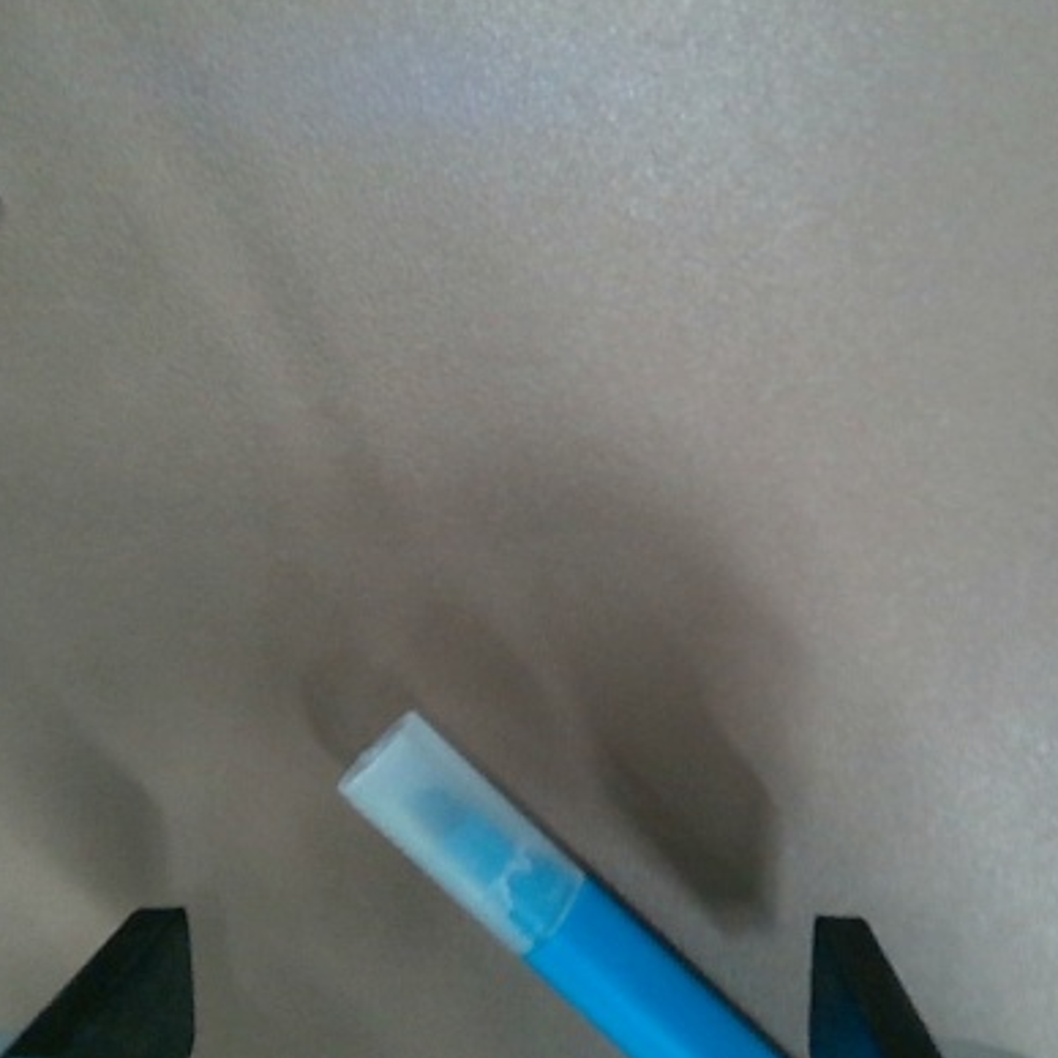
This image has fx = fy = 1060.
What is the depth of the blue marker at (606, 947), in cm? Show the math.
Real size ~ 1.5 cm
Opposite edges: (563, 996), (635, 917)
Size in the image = sqrt((635 - 563)**2 + (996 - 917)**2) = 107 px
Distance from the camera = focal length * real size / size in the image = 1060 * 1.5 / 107 = 14.9 cm
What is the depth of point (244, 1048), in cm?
16.6
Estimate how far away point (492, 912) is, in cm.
15.1
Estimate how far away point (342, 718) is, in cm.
15.6
